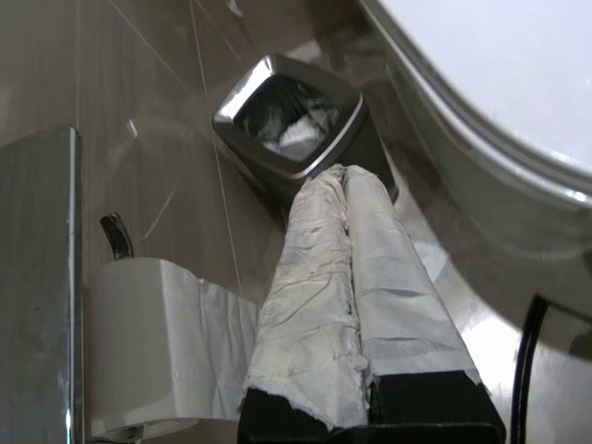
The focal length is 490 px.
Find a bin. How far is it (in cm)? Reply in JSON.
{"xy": [295, 127], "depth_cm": 83.0}
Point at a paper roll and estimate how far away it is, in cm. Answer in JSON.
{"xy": [171, 328], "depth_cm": 28.8}
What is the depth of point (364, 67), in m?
1.109
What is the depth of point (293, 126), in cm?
83.4
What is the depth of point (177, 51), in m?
0.752
